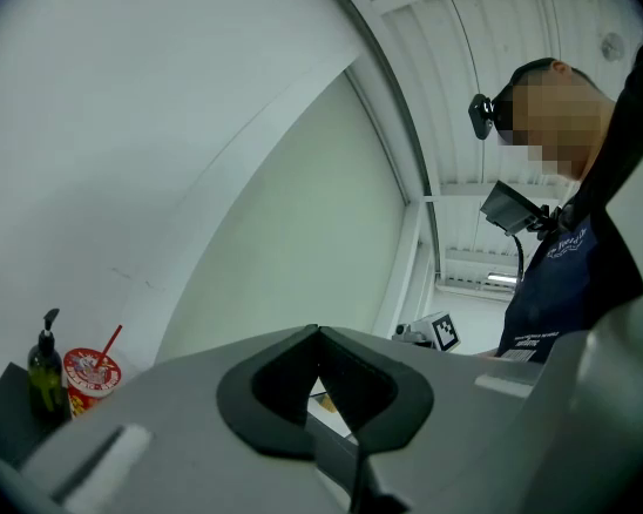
Q: What's the straight distance from the point at [419, 188] over to the point at [340, 242] in cm?
A: 131.7
Q: How far from the camera would you say the point at [417, 257] is in cm?
A: 258.9
Q: How far does the point at [340, 242] lie from the point of view of this shot in cm?
A: 97.4
Q: Determine the additional camera distance of the point at [349, 303] over the point at [154, 188]. In cm, please.
A: 88.0
Q: Which is the more faraway one, the point at [465, 272] or the point at [419, 188]?
A: point at [465, 272]
